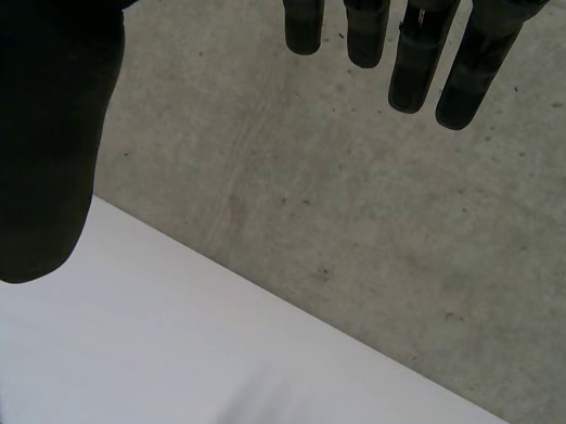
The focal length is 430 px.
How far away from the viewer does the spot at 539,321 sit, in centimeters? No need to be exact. 62 cm.
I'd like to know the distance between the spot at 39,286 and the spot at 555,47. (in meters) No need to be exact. 0.72 m.
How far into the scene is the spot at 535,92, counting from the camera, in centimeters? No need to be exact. 59 cm.
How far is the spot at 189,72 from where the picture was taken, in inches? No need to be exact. 29 in.
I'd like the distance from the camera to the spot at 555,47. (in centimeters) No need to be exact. 58 cm.
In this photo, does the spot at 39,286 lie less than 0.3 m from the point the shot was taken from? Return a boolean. False
